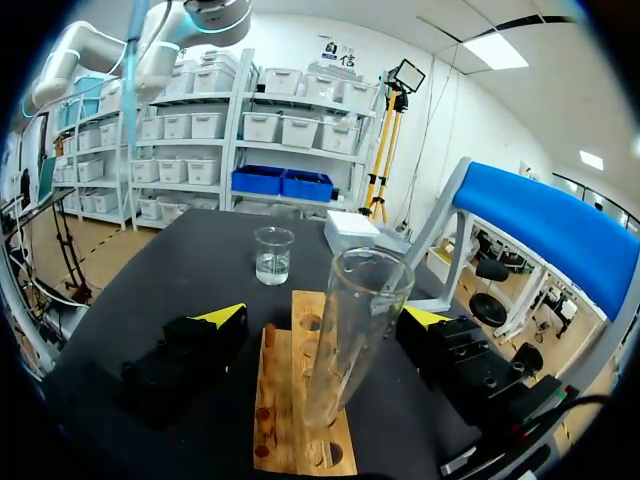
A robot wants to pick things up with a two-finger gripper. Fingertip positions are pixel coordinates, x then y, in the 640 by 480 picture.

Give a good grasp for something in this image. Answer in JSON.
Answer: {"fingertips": [[247, 248], [297, 252]]}

